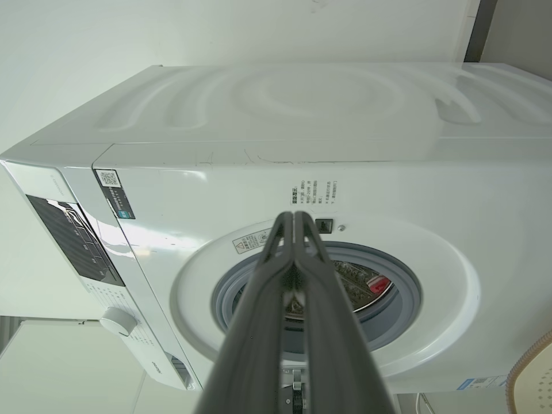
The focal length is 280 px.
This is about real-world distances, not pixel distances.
straight-line distance the spot at pixel (340, 56) to the spot at pixel (34, 177) = 73 cm
straight-line distance the spot at pixel (16, 379) to the spot at pixel (160, 209) = 163 cm
straight-line distance the spot at pixel (0, 288) to the spot at pixel (208, 301) = 173 cm
more distant of the spot at pixel (19, 222) / the spot at pixel (0, 288) = the spot at pixel (0, 288)
the spot at pixel (16, 379) range from camera = 128 cm
